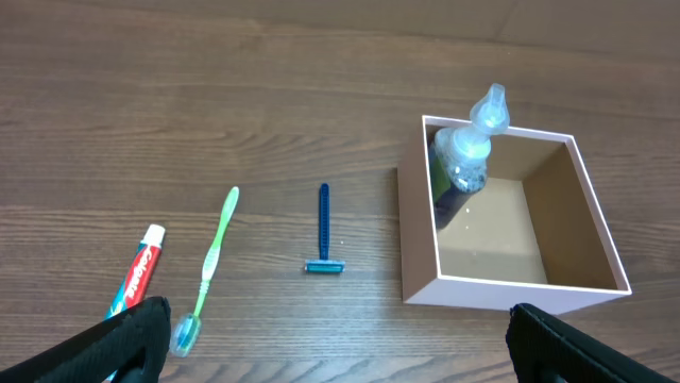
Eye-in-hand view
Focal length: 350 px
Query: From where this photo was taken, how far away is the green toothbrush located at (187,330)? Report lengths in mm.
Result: 328 mm
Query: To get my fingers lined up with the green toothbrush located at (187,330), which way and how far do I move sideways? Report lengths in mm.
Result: left: 147 mm
